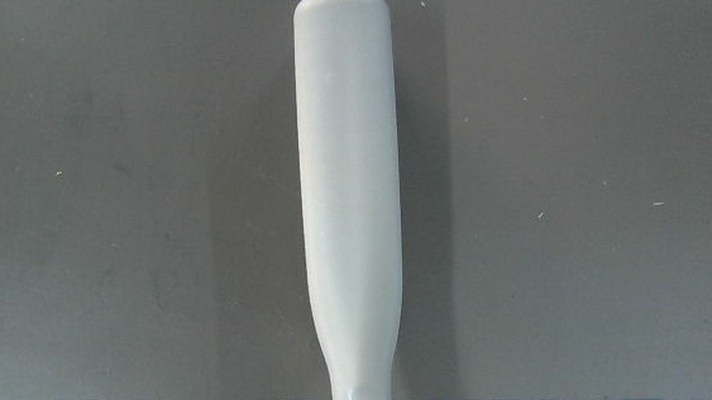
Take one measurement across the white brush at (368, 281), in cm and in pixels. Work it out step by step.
Actual size ≈ 3.8 cm
Endpoints: (307, 285), (402, 280)
Size in pixels = √((402 − 307)² + (285 − 280)²) = 95 px
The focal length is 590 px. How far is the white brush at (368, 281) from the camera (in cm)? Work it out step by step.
Distance from the camera = focal length × actual size ÷ size in pixels = 590 × 3.8 ÷ 95 = 23.6 cm
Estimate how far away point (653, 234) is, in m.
0.289
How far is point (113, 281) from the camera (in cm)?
27.5
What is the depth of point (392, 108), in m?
0.237
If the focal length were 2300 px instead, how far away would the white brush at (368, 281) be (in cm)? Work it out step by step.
Distance from the camera = focal length × actual size ÷ size in pixels = 2300 × 3.8 ÷ 95 = 92.0 cm
